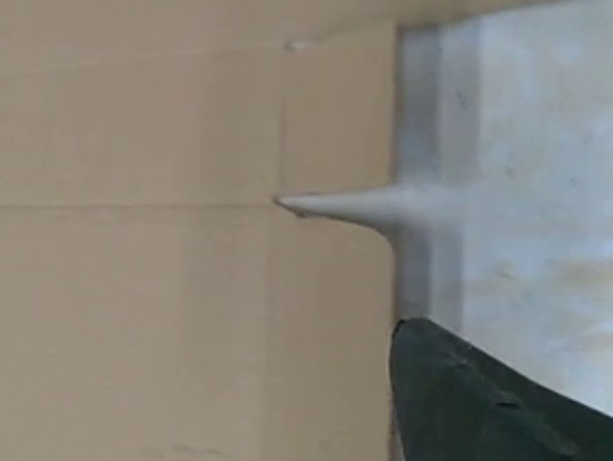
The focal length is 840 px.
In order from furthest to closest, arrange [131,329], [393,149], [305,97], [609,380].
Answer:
[131,329] → [305,97] → [393,149] → [609,380]

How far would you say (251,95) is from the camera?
0.324 metres

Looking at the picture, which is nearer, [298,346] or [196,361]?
[298,346]

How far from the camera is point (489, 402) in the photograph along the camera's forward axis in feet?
0.357

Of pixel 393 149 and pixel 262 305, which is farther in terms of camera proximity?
pixel 262 305

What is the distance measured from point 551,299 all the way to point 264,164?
0.112 metres

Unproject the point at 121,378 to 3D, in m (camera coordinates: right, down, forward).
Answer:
(-0.077, 0.061, 0.341)

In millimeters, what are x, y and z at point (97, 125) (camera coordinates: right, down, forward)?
(-90, -45, 353)

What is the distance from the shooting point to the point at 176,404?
330 millimetres

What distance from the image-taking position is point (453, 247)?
29.1 centimetres

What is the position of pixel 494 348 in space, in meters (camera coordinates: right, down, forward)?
(0.060, 0.038, 0.284)

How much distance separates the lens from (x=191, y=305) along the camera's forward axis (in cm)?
33.0

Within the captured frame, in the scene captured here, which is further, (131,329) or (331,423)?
(131,329)

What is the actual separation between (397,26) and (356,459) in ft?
0.498

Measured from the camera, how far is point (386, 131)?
0.294 metres

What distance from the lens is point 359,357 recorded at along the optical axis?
0.937ft

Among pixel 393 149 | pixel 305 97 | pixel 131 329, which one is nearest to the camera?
pixel 393 149

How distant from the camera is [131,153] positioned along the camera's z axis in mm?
345

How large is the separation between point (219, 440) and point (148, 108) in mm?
137

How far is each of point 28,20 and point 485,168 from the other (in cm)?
21.7

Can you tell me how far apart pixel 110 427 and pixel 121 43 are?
162mm

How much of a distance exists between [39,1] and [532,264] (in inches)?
9.53

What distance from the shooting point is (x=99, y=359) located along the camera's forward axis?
346 millimetres
